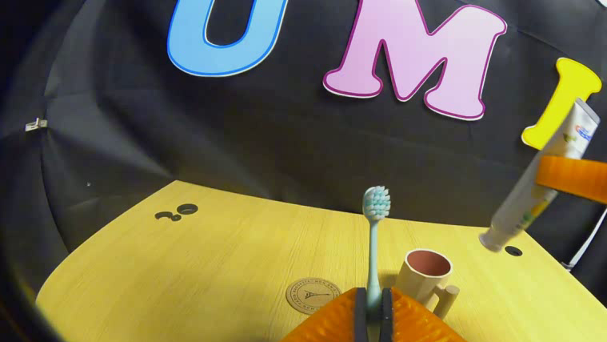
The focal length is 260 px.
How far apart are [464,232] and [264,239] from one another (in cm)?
52.9

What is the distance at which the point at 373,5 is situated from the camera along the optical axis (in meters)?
0.407

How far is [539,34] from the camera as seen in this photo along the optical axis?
13.09 inches

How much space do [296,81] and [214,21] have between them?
260 millimetres

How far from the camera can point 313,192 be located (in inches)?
26.00

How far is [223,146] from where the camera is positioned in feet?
2.076

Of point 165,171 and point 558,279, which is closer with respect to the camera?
point 558,279

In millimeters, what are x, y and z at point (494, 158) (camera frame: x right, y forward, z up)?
(467, 505, 40)

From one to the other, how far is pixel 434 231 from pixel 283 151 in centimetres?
45.4

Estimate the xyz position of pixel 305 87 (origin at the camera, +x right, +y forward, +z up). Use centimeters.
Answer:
(-0.3, 51.1, 19.5)

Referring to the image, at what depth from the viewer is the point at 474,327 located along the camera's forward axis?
0.270 meters

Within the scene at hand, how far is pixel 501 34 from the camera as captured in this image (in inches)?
14.53

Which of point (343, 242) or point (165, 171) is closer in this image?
point (343, 242)

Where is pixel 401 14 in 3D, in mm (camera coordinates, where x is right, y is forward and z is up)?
(169, 406, 368)

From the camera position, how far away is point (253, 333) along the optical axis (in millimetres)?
287

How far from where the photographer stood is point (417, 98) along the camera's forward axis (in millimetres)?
480

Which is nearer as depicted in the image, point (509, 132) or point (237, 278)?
point (237, 278)

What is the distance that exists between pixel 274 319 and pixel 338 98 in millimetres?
472

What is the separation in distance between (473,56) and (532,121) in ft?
0.830

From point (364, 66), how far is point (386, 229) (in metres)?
0.436

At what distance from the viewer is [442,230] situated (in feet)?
1.968
